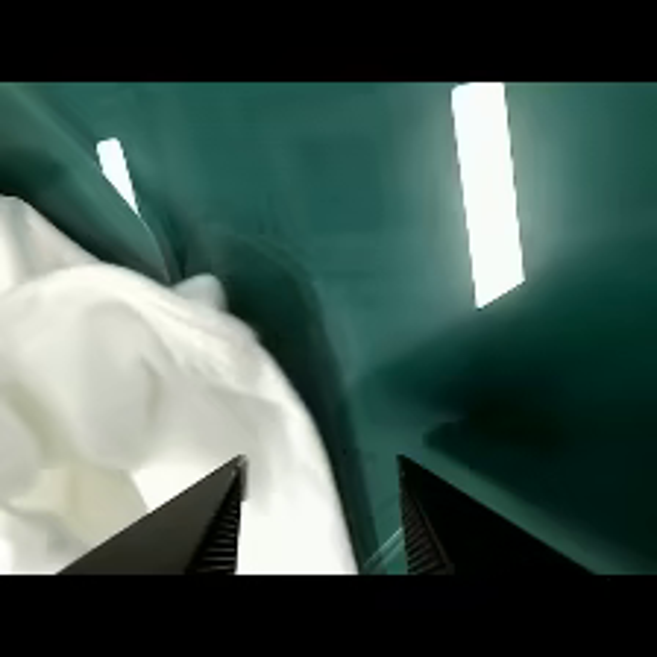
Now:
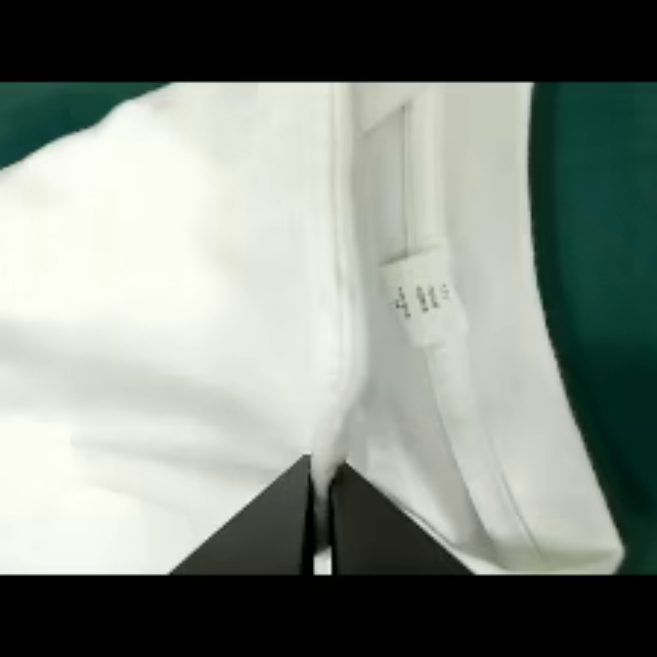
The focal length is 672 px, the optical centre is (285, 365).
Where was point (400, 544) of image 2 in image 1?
on the gripper
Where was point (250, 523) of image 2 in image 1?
on the gripper
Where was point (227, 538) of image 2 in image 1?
on the gripper
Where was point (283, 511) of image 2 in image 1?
on the gripper
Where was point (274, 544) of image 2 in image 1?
on the gripper
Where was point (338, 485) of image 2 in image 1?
on the gripper
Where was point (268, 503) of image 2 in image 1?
on the gripper
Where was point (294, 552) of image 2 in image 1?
on the gripper
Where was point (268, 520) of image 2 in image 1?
on the gripper
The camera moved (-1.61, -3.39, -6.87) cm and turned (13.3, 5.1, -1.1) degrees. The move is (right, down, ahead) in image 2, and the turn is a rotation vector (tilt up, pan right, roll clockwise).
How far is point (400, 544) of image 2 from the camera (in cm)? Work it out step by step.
Same point in image 1: it moves with the camera, so can't triangulate
Depth ≈ 11.4 cm
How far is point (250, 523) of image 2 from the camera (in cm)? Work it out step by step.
Same point in image 1: it moves with the camera, so can't triangulate
Depth ≈ 12.5 cm
